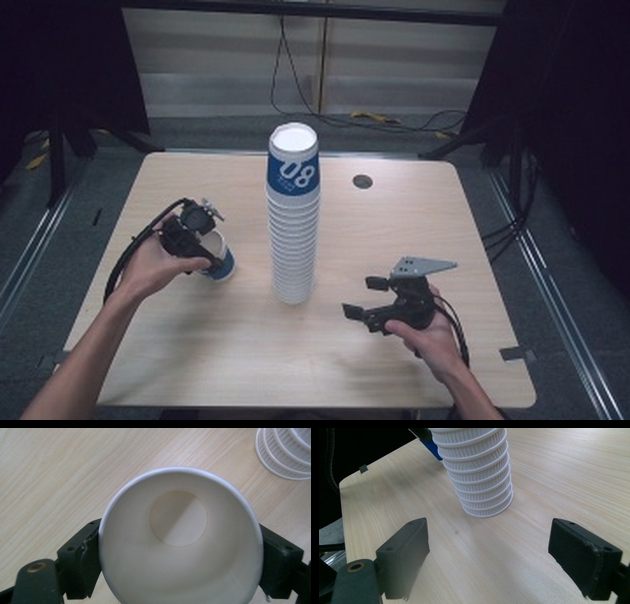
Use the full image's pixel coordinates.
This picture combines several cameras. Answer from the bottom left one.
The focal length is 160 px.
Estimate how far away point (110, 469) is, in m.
0.187
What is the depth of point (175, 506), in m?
0.118
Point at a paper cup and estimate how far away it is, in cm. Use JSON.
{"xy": [179, 538], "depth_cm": 12.7}
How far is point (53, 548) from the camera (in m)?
0.188
